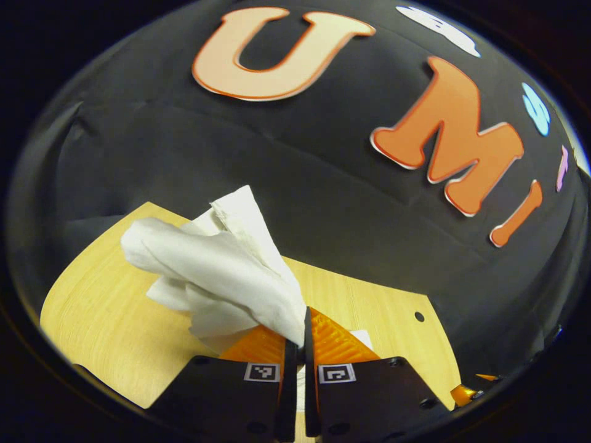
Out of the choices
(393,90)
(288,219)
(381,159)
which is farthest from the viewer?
(288,219)

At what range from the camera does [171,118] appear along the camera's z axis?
10.69 inches

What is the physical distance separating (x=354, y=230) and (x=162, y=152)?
0.458 metres

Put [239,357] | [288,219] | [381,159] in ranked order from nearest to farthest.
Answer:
1. [239,357]
2. [381,159]
3. [288,219]

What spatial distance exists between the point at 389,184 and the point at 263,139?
0.789 feet

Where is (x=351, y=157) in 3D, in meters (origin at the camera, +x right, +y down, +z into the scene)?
(0.092, -0.121, 0.303)

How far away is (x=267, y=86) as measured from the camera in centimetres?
22.3

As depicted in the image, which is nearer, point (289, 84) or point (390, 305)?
point (289, 84)

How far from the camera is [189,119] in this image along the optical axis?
275 mm

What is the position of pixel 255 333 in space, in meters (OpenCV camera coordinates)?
(-0.025, 0.079, 0.102)

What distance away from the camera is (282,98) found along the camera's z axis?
0.245 m

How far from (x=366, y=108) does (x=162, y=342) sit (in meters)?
0.545

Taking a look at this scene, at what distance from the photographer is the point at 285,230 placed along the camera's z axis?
0.429 metres

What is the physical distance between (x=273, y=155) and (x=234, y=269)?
0.859 feet

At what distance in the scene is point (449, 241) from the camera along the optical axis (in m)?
0.408

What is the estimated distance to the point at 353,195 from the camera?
1.160 ft

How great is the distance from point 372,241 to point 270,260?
34.4 cm

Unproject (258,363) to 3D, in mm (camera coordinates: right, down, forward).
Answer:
(-17, 72, 65)

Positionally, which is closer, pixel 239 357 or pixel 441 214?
pixel 239 357

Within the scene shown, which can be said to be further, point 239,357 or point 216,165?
point 216,165

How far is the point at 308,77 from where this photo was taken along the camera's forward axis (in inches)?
8.36

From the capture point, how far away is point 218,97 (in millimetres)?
248

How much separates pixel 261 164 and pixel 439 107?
335 mm
